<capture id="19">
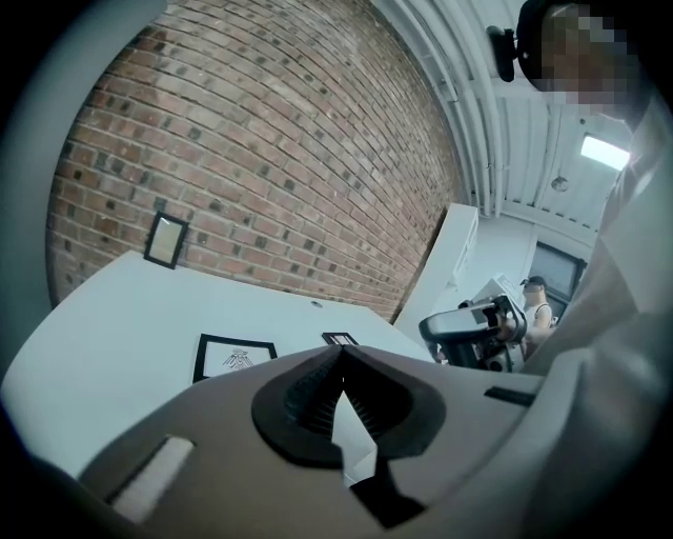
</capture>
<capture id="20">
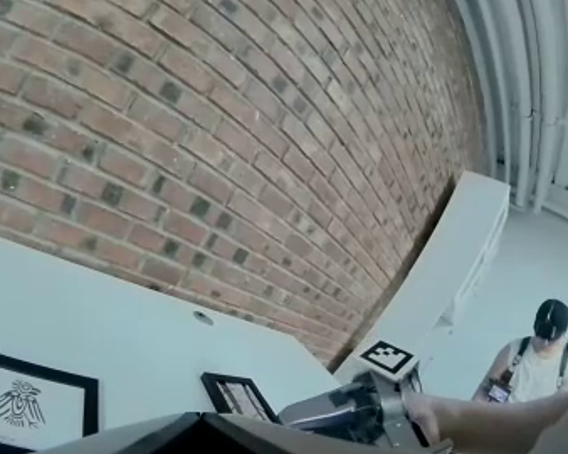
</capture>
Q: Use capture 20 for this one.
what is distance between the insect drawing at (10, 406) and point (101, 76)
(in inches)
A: 19.8 inches
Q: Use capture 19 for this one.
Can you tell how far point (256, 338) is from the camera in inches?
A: 12.4 inches
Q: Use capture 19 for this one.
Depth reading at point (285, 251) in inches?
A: 23.3 inches
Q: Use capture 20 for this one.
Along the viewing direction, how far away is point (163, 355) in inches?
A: 12.4 inches
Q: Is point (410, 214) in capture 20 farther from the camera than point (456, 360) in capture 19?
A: yes
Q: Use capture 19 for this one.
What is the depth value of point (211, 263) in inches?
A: 17.5 inches
